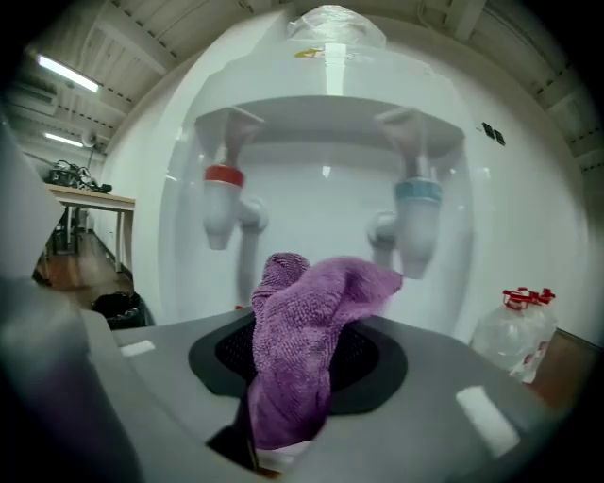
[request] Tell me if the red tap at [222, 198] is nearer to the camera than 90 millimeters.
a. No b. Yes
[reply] b
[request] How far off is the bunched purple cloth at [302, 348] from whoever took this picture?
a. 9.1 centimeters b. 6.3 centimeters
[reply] b
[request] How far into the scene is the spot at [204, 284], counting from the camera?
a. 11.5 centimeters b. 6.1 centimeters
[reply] a
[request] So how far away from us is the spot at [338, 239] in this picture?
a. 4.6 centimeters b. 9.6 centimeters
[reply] b
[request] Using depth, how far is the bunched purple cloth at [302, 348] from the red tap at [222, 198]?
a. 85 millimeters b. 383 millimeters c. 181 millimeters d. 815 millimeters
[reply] a
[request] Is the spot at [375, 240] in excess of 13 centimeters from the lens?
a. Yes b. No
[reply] b
